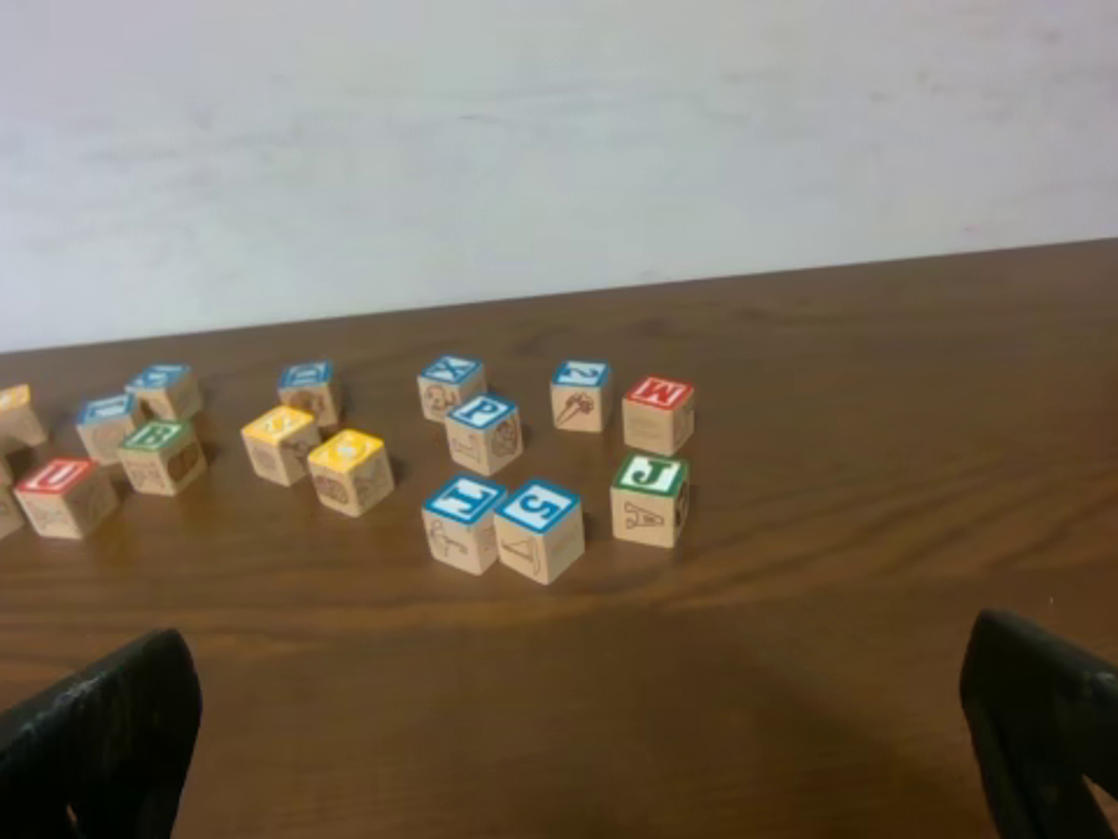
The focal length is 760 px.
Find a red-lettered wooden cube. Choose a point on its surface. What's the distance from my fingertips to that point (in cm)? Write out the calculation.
Where the fingertips would meet: at (561, 693), depth ≈ 9.5 cm
Red-lettered wooden cube: at (66, 492), depth ≈ 38.0 cm
Ahead = object depth − fingertip depth = 38.0 − 9.5 = 28.5 cm
Right of the fingertips ≈ -25.2 cm
Down from the fingertips ≈ 0.4 cm
Distance = √(ahead² + right² + down²) = √(28.5² + (-25.2)² + 0.4²) = 38.0 cm
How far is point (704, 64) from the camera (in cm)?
53.6
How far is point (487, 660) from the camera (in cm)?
30.5
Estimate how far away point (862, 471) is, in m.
0.389
